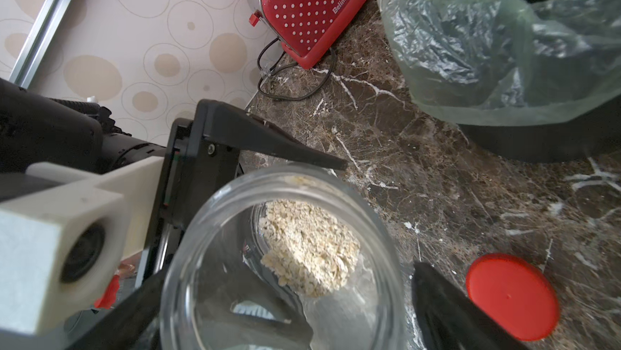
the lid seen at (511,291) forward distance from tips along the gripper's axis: 8.5 centimeters
